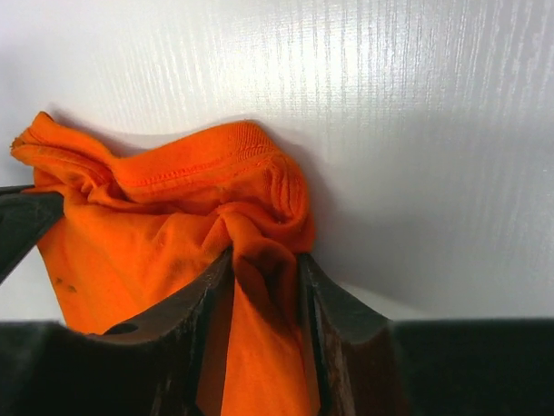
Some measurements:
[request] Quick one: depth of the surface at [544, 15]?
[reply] I'd estimate 0.084 m.
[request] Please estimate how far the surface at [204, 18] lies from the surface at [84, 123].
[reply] Estimated: 0.104 m.
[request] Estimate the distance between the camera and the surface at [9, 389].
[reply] Close to 0.031 m.
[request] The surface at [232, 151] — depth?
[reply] Depth: 0.139 m.
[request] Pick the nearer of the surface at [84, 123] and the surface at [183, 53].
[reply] Should be the surface at [183, 53].
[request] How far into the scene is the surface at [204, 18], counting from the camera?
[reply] That's 0.132 m.
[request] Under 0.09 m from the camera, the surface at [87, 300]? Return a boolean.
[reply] False
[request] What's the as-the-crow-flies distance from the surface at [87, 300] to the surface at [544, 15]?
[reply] About 0.248 m.
